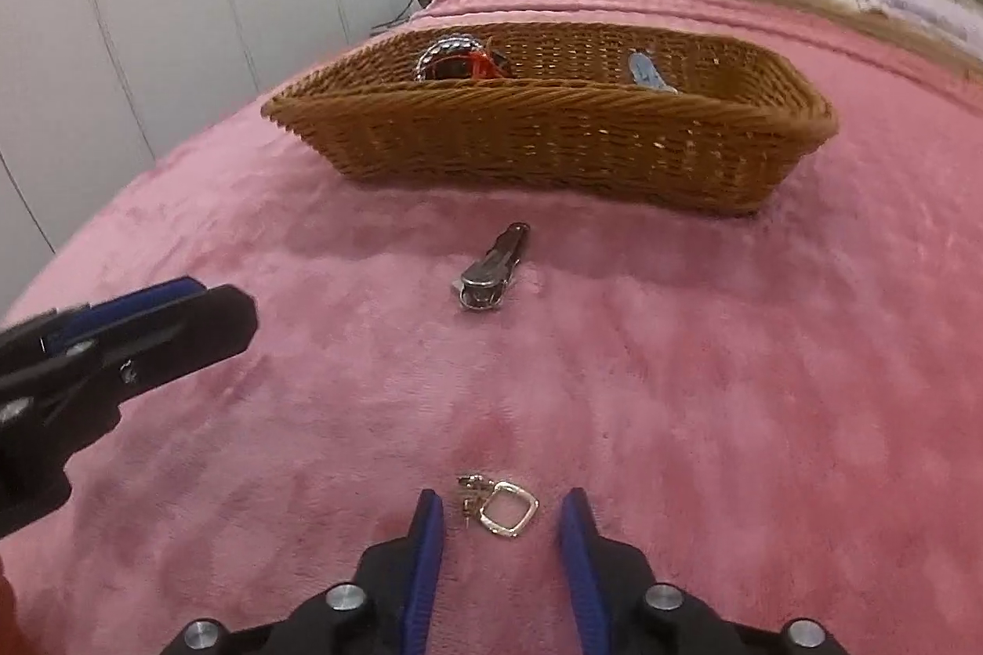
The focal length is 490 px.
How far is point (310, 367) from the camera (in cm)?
16.4
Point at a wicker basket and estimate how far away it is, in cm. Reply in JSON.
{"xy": [555, 133], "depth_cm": 18.6}
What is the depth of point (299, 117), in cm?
19.7
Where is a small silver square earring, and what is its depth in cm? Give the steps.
Position in the image: (504, 507)
Edges: (481, 526), (506, 479)
Apparent size = sqrt((506 - 481)**2 + (526 - 479)**2) = 53 px
Actual size ~ 1.4 cm
Distance = focal length * actual size / apparent size = 490 * 1.4 / 53 = 12.9 cm
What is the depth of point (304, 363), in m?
0.166
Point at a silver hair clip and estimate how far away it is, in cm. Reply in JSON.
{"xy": [492, 266], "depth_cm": 17.7}
